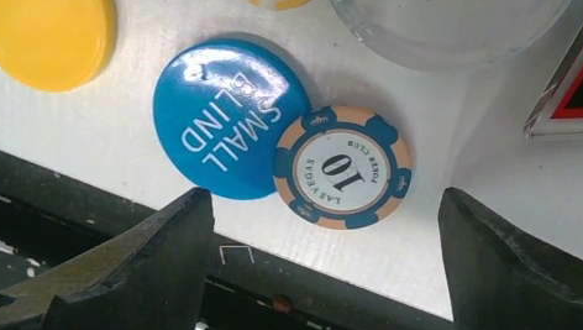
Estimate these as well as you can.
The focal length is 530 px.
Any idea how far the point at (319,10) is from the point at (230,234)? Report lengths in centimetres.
8.3 centimetres
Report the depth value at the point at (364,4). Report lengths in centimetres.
13.5 centimetres
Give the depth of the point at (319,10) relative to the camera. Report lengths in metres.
0.142 metres
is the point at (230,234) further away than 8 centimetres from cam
yes
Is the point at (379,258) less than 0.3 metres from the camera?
yes
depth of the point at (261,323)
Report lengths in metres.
0.208 metres
